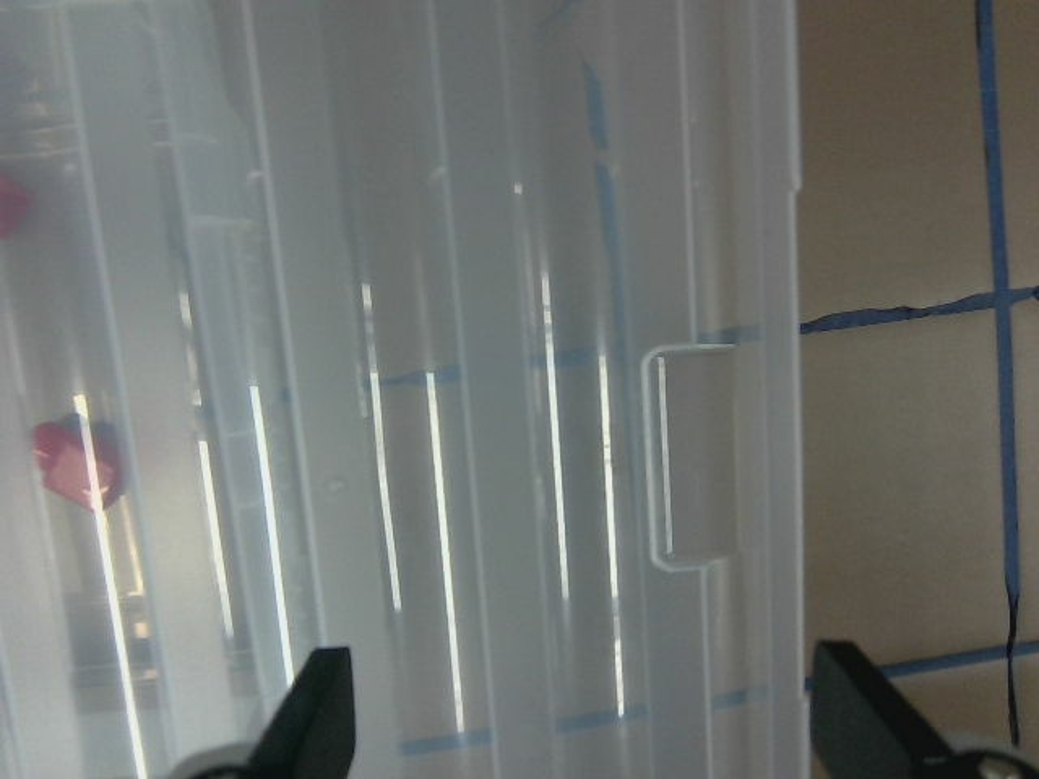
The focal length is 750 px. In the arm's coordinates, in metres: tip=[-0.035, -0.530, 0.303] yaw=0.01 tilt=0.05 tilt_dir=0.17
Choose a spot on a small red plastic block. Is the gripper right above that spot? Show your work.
Small red plastic block: pixel (17, 202)
Spot straight below the gripper: (518, 442)
Gap right in the image ≈ -0.282 m
Gap up in the image ≈ 0.147 m
Image right, in the arm's axes = (cos(yaw), sin(yaw)) = (cos(0.01), sin(0.01)) = (1.000, 0.010)
Image up, in the arm's axes = (-sin(yaw), cos(yaw)) = (-0.010, 1.000)
Move = gap right × image right + gap up × image up = -0.282 × (1.000, 0.010) + 0.147 × (-0.010, 1.000) = (-0.283, 0.144) m
New position = tip + move = (-0.035, -0.530) + (-0.283, 0.144) = (-0.318, -0.386) m
Distance to move = √((-0.283)² + 0.144²) = 0.318 m
Lined up (within 0.02 m)? 0.318 ≥ 0.02, so no
